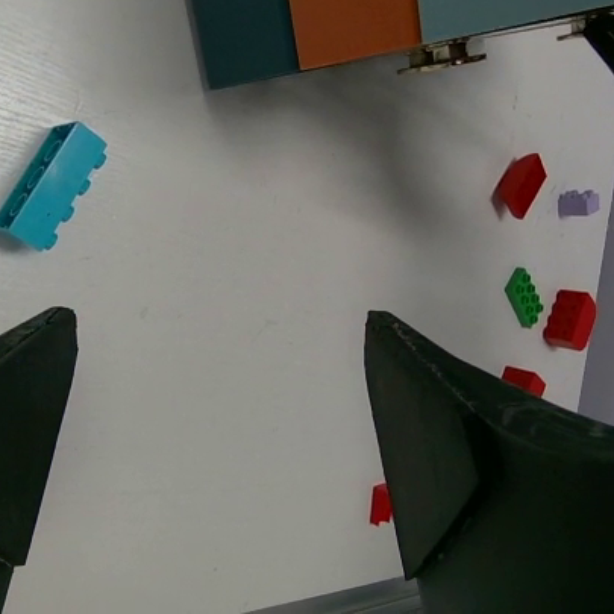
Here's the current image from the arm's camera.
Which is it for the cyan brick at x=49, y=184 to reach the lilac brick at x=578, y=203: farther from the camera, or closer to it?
farther
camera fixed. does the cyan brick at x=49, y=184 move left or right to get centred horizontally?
right
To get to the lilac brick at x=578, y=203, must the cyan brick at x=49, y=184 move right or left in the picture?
right
